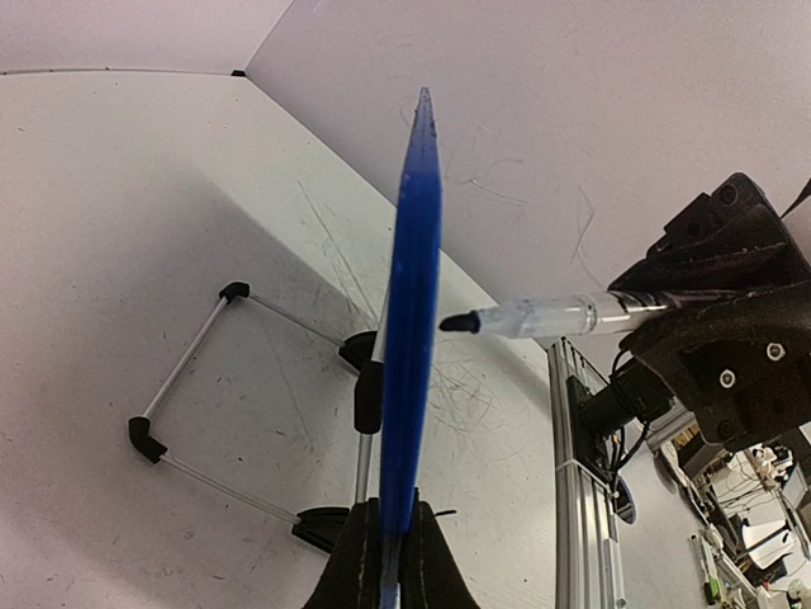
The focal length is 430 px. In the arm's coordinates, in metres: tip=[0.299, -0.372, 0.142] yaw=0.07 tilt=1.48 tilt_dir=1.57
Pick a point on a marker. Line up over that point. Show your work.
Marker: pixel (598, 311)
Spot straight below the gripper: (213, 608)
Gap right in the image ≈ 0.007 m
Gap up in the image ≈ 0.019 m
Image right, in the arm's axes = (cos(yaw), sin(yaw)) = (cos(0.07), sin(0.07)) = (0.998, 0.070)
Image up, in the arm's axes = (-sin(yaw), cos(yaw)) = (-0.070, 0.998)
Move = gap right × image right + gap up × image up = 0.007 × (0.998, 0.070) + 0.019 × (-0.070, 0.998) = (0.006, 0.019) m
New position = tip + move = (0.299, -0.372) + (0.006, 0.019) = (0.305, -0.353) m
Distance to move = √(0.006² + 0.019²) = 0.01992 m
Lined up to begin with (within 0.02 m)? 0.01992 < 0.02, so yes
